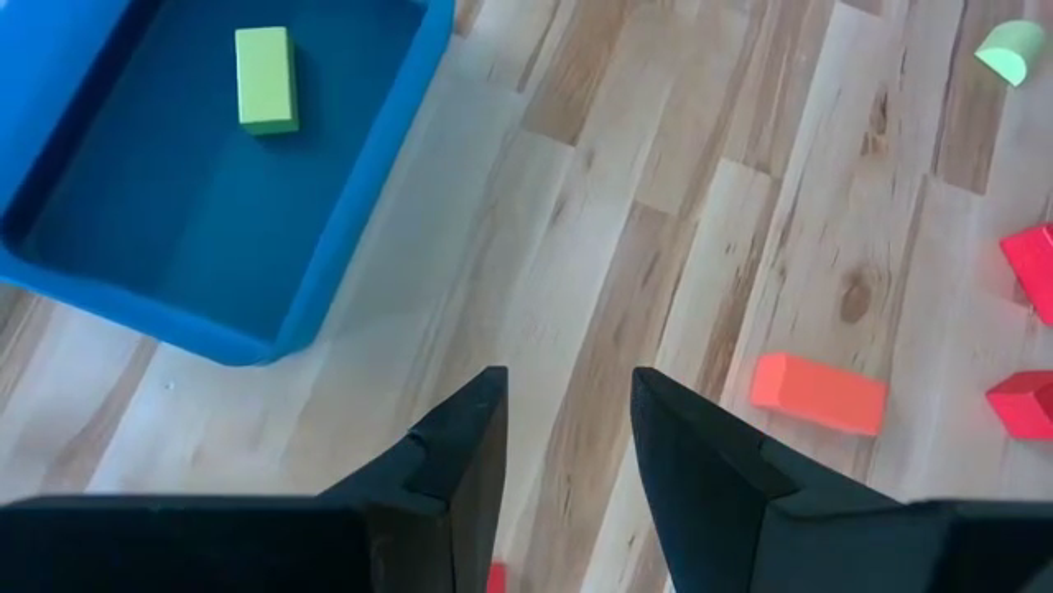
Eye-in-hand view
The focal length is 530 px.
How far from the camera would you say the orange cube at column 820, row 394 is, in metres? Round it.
About 0.29 m.

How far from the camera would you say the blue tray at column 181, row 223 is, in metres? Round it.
About 0.31 m.

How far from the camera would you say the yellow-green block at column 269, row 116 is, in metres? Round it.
About 0.30 m.

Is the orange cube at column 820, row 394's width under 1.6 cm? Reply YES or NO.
NO.

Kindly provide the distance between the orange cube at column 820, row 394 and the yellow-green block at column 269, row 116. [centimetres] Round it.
About 35 cm.

